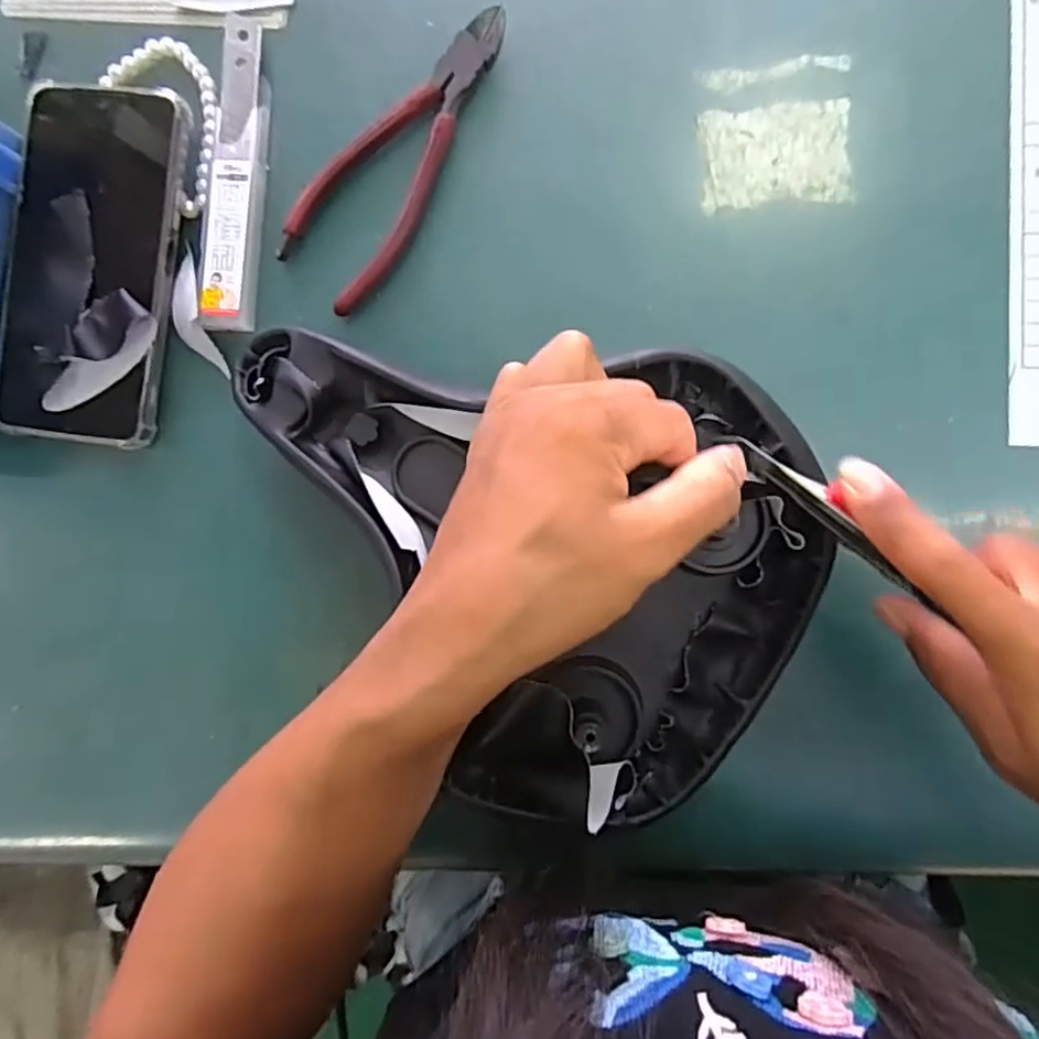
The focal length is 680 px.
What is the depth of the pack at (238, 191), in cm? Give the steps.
Edges: (250, 17), (222, 332)
True span across the line of sight ~ 15.2 cm
Span in pixels = sqrt((250 - 222)**2 + (332 - 17)**2) = 316 px
Depth = focal length * true span / span in pixels = 680 * 15.2 / 316 = 32.7 cm
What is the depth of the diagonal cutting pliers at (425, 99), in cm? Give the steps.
Edges: (505, 11), (282, 261)
True span across the line of sight ~ 15.9 cm
Span in pixels = sqrt((505 - 282)**2 + (261 - 11)**2) = 335 px
Depth = focal length * true span / span in pixels = 680 * 15.9 / 335 = 32.3 cm
